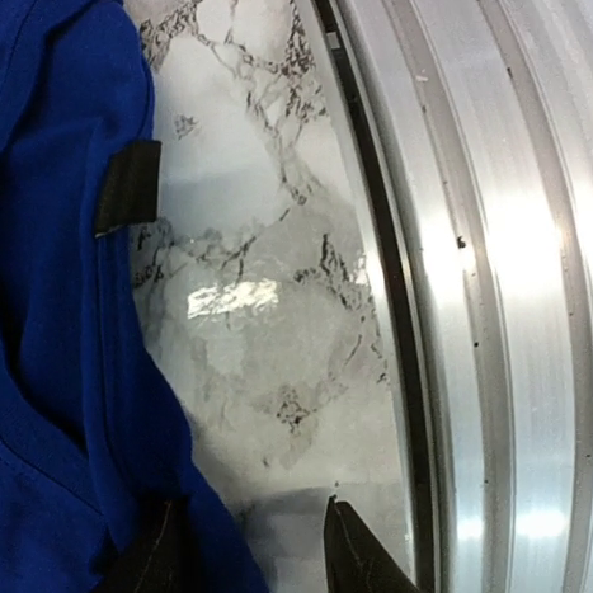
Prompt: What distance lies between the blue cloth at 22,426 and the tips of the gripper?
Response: I'd put it at 65 mm.

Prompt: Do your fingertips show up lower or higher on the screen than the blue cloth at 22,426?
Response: The fingertips are lower in the picture.

